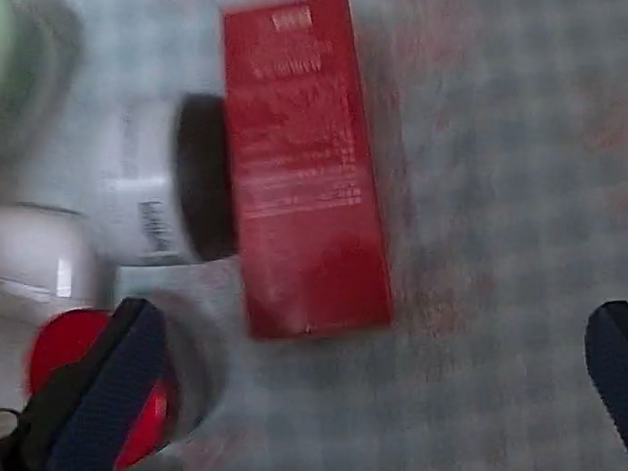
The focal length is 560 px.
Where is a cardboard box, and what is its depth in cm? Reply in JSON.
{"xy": [307, 214], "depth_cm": 14.6}
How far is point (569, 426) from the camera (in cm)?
17.2
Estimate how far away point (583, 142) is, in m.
0.194
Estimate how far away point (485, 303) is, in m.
0.182
